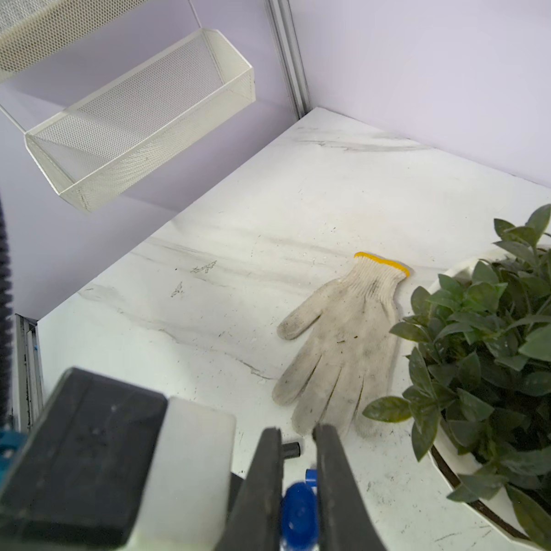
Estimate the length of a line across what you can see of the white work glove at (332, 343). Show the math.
Real size ≈ 14.4 cm
Opposite edges: (278, 334), (394, 354)
Size in pixels = √((394 − 278)² + (354 − 334)²) = 118 px
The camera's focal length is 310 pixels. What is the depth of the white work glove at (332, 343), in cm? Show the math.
Depth = focal length × real size ÷ size in pixels = 310 × 14.4 ÷ 118 = 37.8 cm
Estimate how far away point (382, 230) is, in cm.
45.1
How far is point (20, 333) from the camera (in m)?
0.56
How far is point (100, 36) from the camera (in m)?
0.46
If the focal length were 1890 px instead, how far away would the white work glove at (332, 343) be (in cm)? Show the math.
Depth = focal length × real size ÷ size in pixels = 1890 × 14.4 ÷ 118 = 230.6 cm
